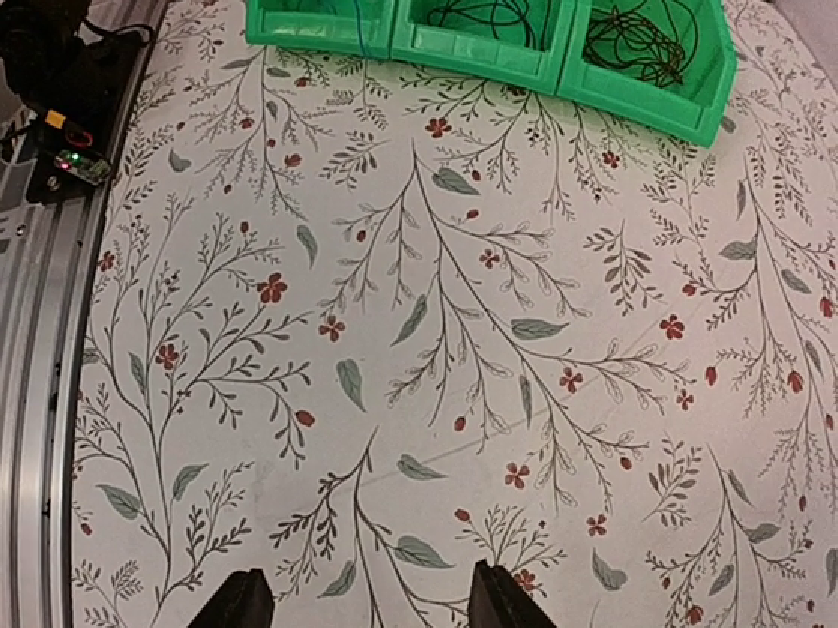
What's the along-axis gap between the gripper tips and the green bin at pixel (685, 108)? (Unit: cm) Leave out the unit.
25.7
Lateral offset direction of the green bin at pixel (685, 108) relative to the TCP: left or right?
right
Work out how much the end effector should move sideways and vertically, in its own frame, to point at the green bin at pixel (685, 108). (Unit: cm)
right: 22.5 / up: 10.6
